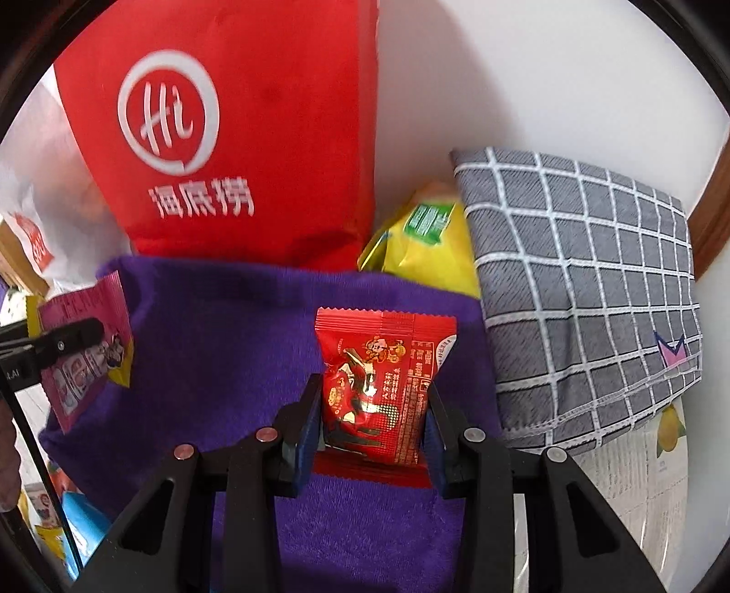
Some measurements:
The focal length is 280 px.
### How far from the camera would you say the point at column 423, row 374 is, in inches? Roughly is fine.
Roughly 4 inches.

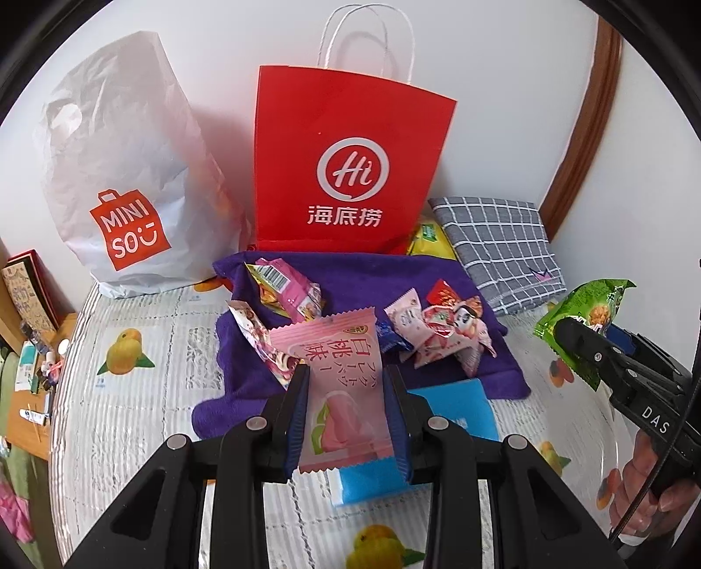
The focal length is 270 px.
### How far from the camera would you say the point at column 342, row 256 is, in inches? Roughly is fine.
Roughly 14 inches.

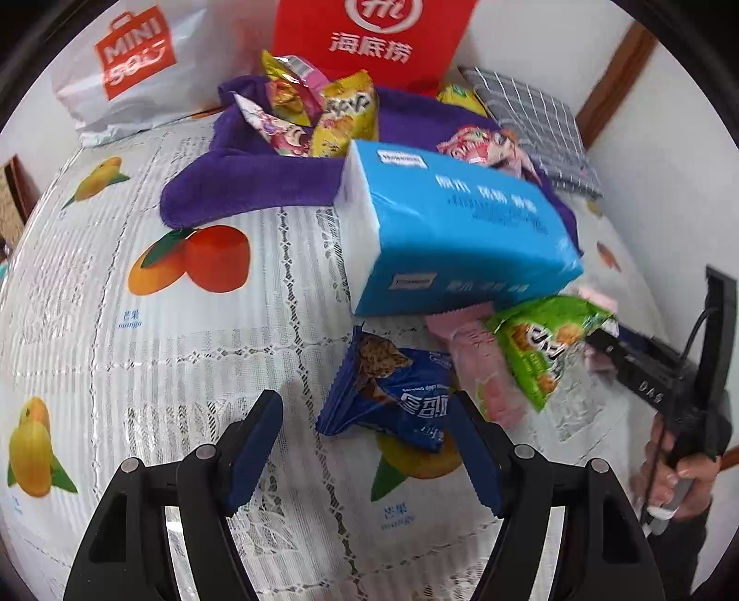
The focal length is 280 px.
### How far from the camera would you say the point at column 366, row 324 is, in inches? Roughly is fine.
Roughly 6 inches.

